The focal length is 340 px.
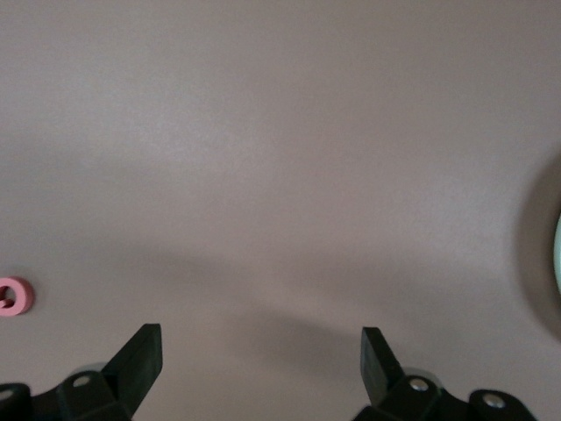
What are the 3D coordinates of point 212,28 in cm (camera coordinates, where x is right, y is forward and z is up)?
(-5.5, 26.5, 14.6)

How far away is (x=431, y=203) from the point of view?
27.2cm

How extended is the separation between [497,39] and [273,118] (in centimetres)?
18.7

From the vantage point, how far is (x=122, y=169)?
10.66 inches

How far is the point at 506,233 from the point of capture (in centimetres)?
27.3

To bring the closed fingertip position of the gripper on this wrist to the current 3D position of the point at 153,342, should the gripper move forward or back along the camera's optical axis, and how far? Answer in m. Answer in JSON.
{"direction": "back", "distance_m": 0.022}

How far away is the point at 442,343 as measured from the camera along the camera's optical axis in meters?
0.28

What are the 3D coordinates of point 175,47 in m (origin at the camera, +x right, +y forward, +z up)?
(-0.085, 0.266, 0.131)

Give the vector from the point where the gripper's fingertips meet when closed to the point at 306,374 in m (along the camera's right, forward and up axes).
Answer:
(0.029, 0.115, -0.069)

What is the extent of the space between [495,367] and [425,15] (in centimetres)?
29.1

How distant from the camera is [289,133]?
0.27m

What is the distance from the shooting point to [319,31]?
264 mm

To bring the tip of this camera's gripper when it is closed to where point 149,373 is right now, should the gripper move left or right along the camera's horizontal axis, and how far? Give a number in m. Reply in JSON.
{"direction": "left", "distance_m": 0.044}

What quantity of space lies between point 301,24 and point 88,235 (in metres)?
0.24

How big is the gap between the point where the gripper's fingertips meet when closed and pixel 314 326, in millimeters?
122

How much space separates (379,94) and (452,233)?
0.414 ft

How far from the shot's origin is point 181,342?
278 millimetres

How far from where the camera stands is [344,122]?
0.27 meters

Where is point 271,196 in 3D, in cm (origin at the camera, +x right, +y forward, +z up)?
(-1.0, 27.1, 1.4)

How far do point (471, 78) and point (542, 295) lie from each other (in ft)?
0.61

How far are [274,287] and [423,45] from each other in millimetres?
225

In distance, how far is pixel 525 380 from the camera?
0.28 metres
